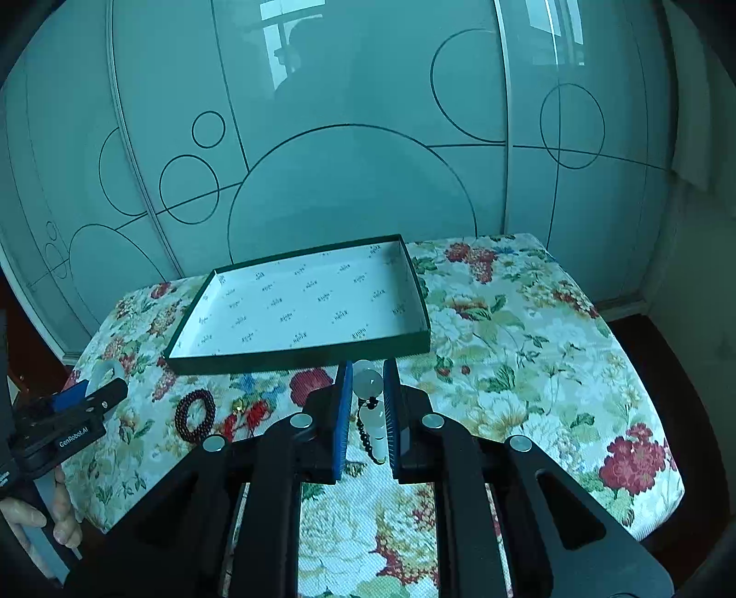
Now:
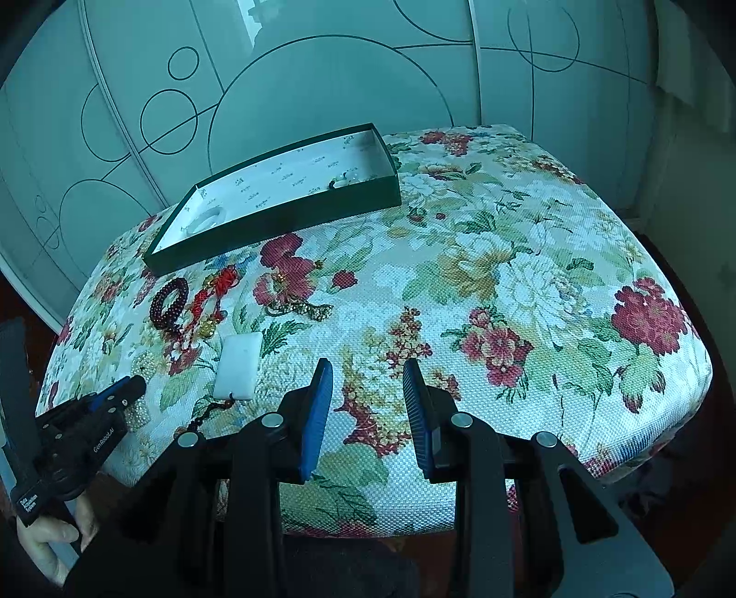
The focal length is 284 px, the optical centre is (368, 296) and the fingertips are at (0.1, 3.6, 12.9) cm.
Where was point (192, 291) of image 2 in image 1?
[219, 410]
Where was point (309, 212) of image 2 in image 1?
[340, 354]
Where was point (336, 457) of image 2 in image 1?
[369, 584]
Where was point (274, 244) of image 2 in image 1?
[304, 378]
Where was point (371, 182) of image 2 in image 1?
[404, 336]
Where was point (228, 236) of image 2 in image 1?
[255, 361]
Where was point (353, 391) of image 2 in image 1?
[385, 539]
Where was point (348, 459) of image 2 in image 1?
[379, 586]
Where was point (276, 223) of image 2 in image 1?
[305, 360]
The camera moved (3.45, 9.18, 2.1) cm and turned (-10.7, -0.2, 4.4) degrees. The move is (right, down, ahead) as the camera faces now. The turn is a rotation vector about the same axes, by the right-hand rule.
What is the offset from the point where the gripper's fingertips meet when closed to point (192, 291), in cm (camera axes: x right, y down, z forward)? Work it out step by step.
Same point in image 1: (219, 410)
Lens distortion: too large to triangulate
Depth by eye ≈ 26.4 cm
Right of the camera ≈ -19.0 cm
Down from the camera ≈ -0.5 cm
Offset = (right, down, depth) - fingertips = (-19.0, -0.5, 26.4) - (0.1, 3.6, 12.9) = (-19.1, -4.1, 13.5) cm
Between the fingers? no
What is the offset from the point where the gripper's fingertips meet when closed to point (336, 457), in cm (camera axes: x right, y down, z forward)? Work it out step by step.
Same point in image 1: (369, 584)
Lens distortion: too large to triangulate
Depth by eye ≈ 14.0 cm
Right of the camera ≈ -1.8 cm
Down from the camera ≈ 9.0 cm
Offset = (right, down, depth) - fingertips = (-1.8, 9.0, 14.0) - (0.1, 3.6, 12.9) = (-1.9, 5.4, 1.1) cm
Between the fingers? no
